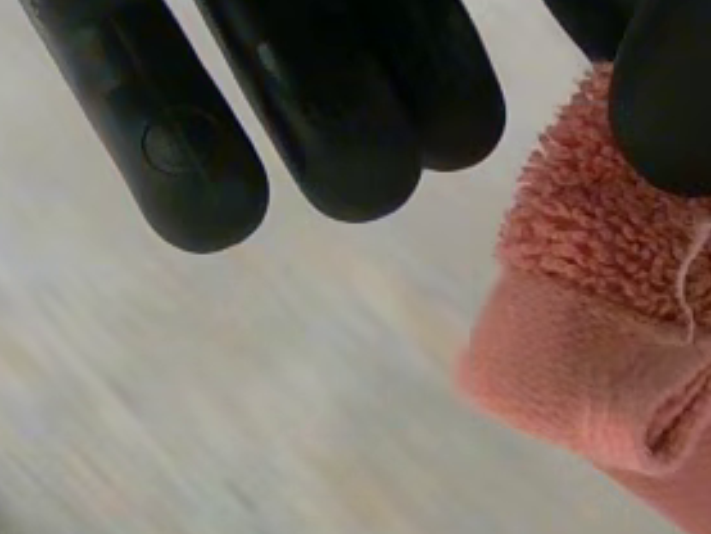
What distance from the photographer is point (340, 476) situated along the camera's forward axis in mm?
555

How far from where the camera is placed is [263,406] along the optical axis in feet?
1.88

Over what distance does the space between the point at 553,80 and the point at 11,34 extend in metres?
0.35

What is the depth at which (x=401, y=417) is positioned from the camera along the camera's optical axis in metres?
0.55

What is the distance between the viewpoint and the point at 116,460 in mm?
596

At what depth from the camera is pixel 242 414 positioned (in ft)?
1.89

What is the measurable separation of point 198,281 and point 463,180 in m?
0.16

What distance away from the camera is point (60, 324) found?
2.032ft

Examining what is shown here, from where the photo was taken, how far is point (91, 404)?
0.61 metres

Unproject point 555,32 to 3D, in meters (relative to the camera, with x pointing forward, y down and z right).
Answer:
(0.553, -0.132, 0.113)

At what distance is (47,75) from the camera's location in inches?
25.48

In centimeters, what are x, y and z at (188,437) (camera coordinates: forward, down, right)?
(58.5, 9.6, -9.2)

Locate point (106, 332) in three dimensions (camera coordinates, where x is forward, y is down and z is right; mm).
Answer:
(610, 38, -143)

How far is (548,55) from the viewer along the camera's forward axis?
0.55 m

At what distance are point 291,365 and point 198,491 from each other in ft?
0.28
